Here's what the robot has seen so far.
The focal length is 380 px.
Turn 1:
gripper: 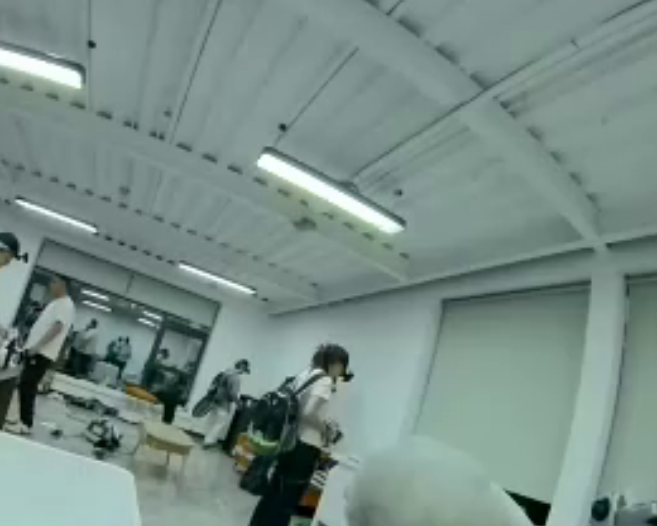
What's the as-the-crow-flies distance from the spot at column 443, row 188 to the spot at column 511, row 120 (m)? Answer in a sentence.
Measured in 3D, the distance from the spot at column 443, row 188 to the spot at column 511, row 120 is 0.88 m.
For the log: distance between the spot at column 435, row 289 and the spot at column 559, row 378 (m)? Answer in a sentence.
The estimated distance from the spot at column 559, row 378 to the spot at column 435, row 289 is 1.64 m.
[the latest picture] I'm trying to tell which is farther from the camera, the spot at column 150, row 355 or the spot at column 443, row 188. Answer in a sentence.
In terms of distance to the camera, between the spot at column 150, row 355 and the spot at column 443, row 188 the larger belongs to the spot at column 150, row 355.
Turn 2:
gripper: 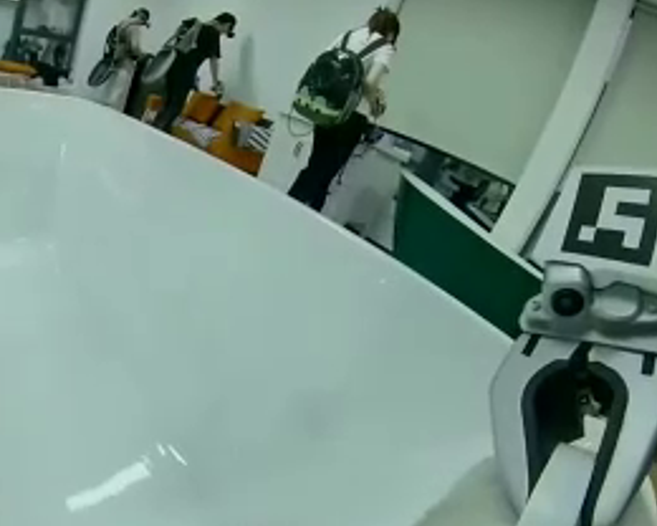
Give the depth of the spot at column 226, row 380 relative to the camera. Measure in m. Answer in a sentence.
Looking through the camera, the spot at column 226, row 380 is about 0.56 m away.
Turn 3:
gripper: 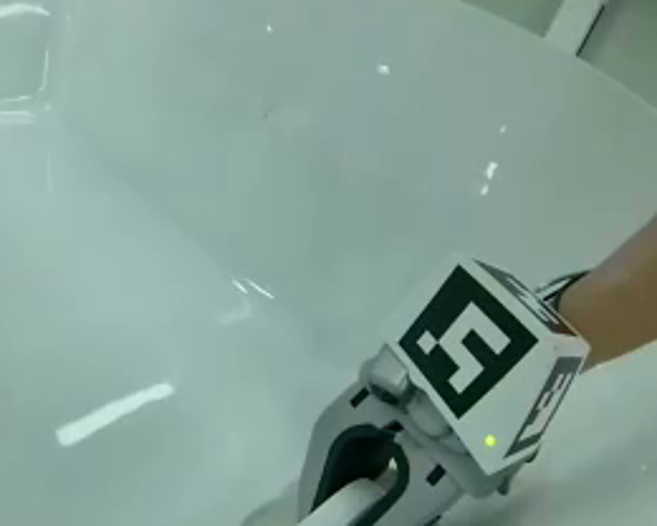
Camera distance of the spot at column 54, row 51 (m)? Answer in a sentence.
From the viewpoint of this photo, the spot at column 54, row 51 is 0.76 m away.
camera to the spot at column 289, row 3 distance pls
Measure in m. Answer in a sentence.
From where the picture was taken, the spot at column 289, row 3 is about 0.53 m away.
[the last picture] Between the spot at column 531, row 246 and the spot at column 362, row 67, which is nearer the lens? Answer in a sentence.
Between the spot at column 362, row 67 and the spot at column 531, row 246, the one that comes first in depth is the spot at column 531, row 246.
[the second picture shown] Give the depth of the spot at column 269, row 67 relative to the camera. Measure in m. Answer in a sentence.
In camera coordinates, the spot at column 269, row 67 has a depth of 3.94 m.
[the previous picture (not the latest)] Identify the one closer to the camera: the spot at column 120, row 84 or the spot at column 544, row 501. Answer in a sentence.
Of the two, the spot at column 120, row 84 and the spot at column 544, row 501, the one nearest the camera is the spot at column 544, row 501.
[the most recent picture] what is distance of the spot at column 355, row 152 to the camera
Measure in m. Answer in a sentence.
The spot at column 355, row 152 sits 0.50 m from the camera.
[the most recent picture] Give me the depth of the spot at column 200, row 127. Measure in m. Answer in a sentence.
The z-distance from the camera to the spot at column 200, row 127 is 0.60 m.
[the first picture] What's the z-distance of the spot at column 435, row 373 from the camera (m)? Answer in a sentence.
The distance from the camera to the spot at column 435, row 373 is 3.69 m.
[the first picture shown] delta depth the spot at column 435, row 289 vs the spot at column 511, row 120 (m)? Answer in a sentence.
From the camera, the spot at column 435, row 289 is more distant than the spot at column 511, row 120 by 2.02 m.
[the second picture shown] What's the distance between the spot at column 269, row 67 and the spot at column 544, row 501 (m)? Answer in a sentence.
The spot at column 269, row 67 and the spot at column 544, row 501 sit about 4.41 m from each other.
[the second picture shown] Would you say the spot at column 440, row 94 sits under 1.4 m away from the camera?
no
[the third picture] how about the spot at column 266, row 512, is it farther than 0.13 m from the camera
yes
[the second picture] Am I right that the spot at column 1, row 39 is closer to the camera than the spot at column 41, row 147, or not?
no
